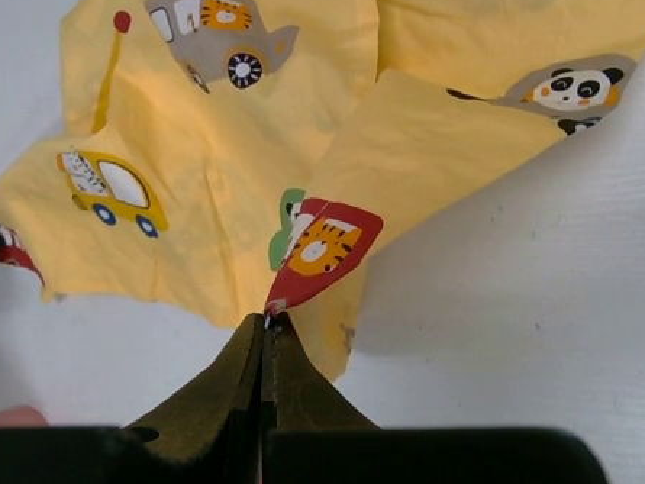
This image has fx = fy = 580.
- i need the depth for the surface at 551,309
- 26.9 cm
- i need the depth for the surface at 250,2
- 29.3 cm
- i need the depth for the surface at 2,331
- 51.4 cm
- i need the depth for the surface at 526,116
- 23.2 cm
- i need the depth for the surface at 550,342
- 27.2 cm
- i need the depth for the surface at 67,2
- 38.7 cm
